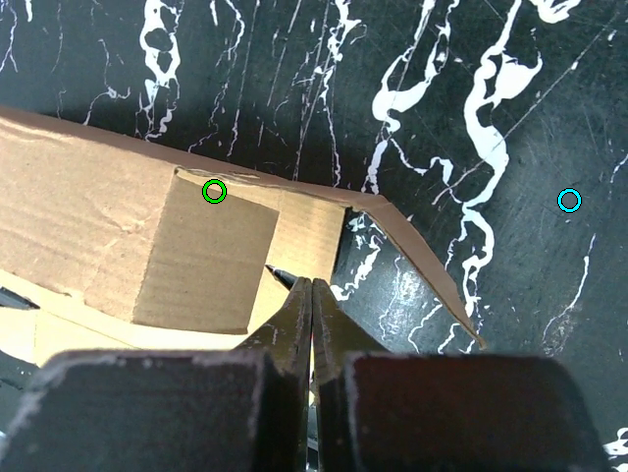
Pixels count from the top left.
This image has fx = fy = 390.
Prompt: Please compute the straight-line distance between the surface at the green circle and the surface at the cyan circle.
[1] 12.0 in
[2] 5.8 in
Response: 2

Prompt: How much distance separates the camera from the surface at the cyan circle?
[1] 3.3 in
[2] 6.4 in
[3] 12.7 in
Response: 2

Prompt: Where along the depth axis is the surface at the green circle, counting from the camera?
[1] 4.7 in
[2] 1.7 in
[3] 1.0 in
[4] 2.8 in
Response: 1

